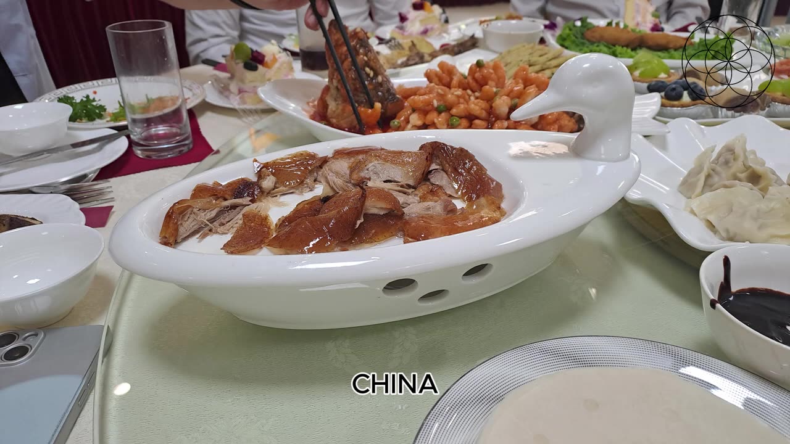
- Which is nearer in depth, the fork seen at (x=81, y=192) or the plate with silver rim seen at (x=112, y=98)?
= fork
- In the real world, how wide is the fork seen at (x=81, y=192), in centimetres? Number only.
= 2
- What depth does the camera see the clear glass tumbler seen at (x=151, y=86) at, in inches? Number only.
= 27
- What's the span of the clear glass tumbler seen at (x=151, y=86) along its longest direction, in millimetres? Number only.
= 138
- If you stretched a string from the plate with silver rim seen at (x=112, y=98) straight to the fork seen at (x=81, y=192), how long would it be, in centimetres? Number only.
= 22
